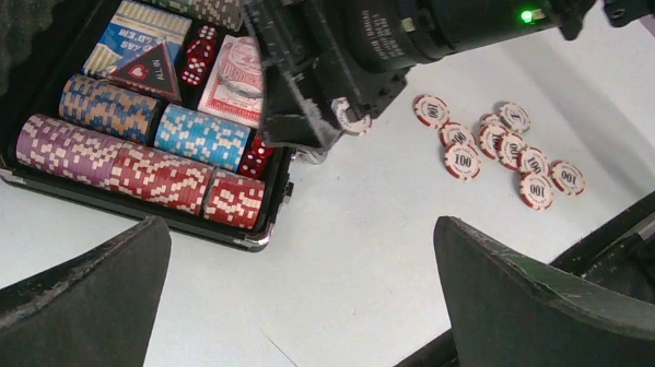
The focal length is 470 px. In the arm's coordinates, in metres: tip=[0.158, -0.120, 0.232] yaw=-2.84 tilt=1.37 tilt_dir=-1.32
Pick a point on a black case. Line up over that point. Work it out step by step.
Black case: pixel (63, 43)
Spot straight below the gripper: (226, 332)
Offset right in the picture ≈ -0.151 m
Offset up in the picture ≈ 0.211 m
Picture right, in the arm's axes = (cos(yaw), sin(yaw)) = (cos(-2.84), sin(-2.84)) = (-0.955, -0.297)
Picture up, in the arm's axes = (-sin(yaw), cos(yaw)) = (0.297, -0.955)
Move = offset right × picture right + offset up × picture up = -0.151 × (-0.955, -0.297) + 0.211 × (0.297, -0.955) = (0.207, -0.157) m
Target = tip + move = (0.158, -0.120) + (0.207, -0.157) = (0.365, -0.277) m
Distance to move = √(0.207² + (-0.157)²) = 0.260 m
Lined up before moving (within 0.02 m)? 0.260 ≥ 0.02, so no
